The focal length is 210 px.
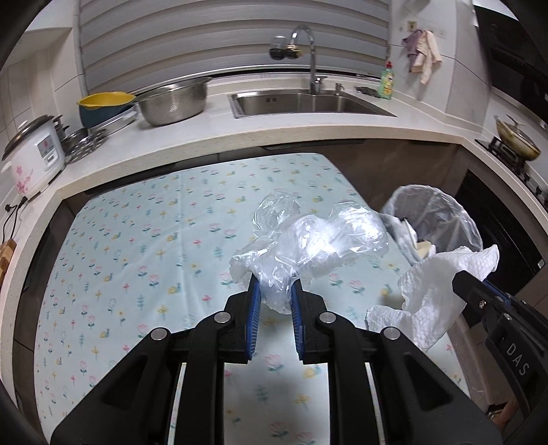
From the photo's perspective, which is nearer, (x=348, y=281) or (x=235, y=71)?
(x=348, y=281)

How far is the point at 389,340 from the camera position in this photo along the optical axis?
5.6cm

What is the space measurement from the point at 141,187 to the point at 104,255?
0.202 m

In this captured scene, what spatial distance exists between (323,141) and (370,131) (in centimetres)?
15.0

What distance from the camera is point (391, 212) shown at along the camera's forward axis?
335mm

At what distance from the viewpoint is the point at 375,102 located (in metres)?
0.754

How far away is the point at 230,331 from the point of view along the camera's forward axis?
0.236 feet

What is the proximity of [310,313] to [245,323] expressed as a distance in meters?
0.027

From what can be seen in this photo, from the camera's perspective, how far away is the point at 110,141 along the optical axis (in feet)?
1.741

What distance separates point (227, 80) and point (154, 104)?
0.468 metres

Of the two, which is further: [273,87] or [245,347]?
[273,87]

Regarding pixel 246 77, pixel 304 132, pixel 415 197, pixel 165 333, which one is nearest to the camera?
pixel 165 333

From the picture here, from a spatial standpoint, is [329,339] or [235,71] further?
[235,71]

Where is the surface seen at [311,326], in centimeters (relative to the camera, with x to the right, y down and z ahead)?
(1.4, 4.0, 7.4)

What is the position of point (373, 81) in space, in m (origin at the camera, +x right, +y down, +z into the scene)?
(0.576, -0.818, 0.927)

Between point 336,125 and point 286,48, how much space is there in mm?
367

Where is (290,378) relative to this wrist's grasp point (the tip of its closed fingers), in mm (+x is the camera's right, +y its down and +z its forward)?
(17, 125, 41)

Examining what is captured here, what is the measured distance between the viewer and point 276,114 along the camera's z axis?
53.0 centimetres

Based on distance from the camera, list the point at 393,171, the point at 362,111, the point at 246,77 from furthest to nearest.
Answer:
the point at 246,77 > the point at 362,111 > the point at 393,171

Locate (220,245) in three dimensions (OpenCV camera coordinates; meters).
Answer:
(-0.080, 0.035, 0.301)

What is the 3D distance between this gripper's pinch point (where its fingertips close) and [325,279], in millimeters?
146

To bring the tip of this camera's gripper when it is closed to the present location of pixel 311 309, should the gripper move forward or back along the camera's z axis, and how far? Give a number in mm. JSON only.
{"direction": "back", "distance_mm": 48}

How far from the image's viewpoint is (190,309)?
0.230 m

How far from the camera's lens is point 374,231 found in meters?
0.118

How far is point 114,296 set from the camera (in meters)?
0.233

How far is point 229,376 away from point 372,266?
8.89 inches

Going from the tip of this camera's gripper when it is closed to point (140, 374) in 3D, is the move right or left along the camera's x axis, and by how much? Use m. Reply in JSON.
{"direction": "left", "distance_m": 0.044}
